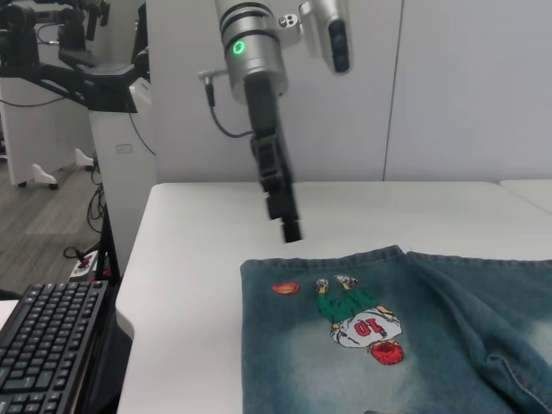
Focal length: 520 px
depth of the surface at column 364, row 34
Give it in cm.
82.8 cm.
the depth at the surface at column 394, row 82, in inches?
33.9 in.
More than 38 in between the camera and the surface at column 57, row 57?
Yes.
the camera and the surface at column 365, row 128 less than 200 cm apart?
Yes.
